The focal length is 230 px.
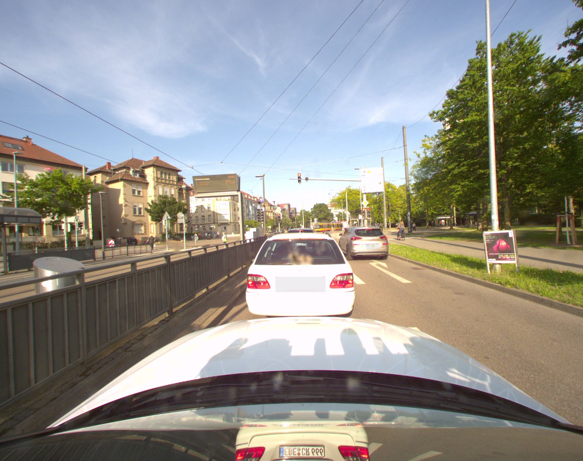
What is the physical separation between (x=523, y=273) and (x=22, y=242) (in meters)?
47.0

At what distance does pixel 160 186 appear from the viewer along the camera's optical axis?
49.7m

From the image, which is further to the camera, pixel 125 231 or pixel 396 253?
pixel 125 231

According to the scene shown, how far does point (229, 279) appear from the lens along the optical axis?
6.41 metres

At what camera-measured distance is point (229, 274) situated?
6.63m

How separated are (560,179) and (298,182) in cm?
1482

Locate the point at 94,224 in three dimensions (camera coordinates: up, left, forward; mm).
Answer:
(1260, 39075, 47890)

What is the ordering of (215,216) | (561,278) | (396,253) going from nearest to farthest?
(561,278) → (396,253) → (215,216)

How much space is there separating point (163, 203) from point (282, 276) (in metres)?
45.0

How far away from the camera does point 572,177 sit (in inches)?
408

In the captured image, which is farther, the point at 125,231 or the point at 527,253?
the point at 125,231

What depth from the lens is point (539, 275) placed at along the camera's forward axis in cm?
551

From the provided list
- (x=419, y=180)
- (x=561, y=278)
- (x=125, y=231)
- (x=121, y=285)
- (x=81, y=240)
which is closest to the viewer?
(x=121, y=285)

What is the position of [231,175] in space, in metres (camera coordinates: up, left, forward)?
(2.00, 2.18, 8.64)

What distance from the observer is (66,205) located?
30.0 metres

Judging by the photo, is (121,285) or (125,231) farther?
(125,231)

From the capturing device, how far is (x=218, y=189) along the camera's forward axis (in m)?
8.74

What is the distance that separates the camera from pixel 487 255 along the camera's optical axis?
640 centimetres

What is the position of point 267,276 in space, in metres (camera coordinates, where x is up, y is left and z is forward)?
(-0.68, 0.35, 3.47)

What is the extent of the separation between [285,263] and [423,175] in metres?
21.8

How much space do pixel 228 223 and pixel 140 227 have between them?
3024 centimetres

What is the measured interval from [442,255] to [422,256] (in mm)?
748

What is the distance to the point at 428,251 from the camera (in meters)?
11.2
